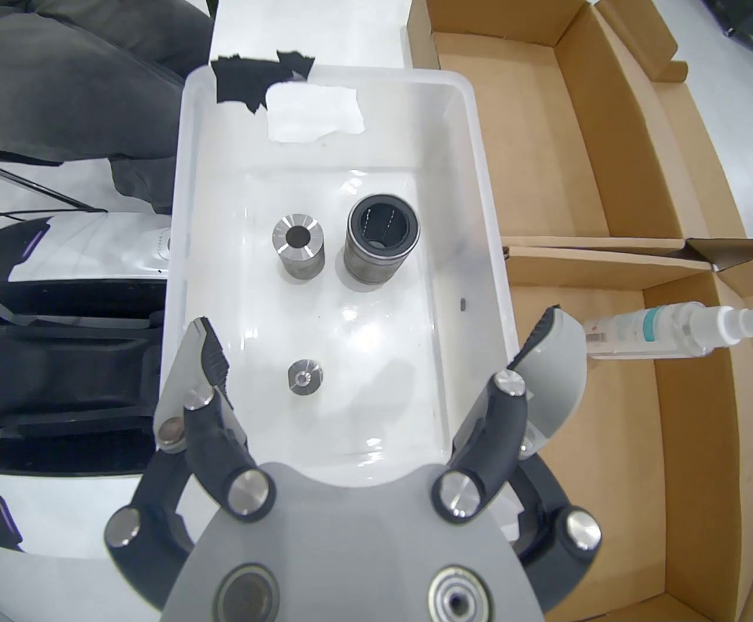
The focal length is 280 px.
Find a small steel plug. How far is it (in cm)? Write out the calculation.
Position in the image: (306, 377)
Edges: (305, 359), (305, 395)
Apparent size = 395 - 359 = 36 px
True size ≈ 2.4 cm
Distance = focal length * true size / apparent size = 280 * 2.4 / 36 = 18.7 cm
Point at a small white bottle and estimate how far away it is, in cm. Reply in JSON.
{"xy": [664, 331], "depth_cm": 18.5}
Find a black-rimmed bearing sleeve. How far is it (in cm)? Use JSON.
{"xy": [380, 237], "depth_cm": 23.6}
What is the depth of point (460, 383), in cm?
22.0
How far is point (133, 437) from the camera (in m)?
0.511
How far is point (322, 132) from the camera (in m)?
0.233
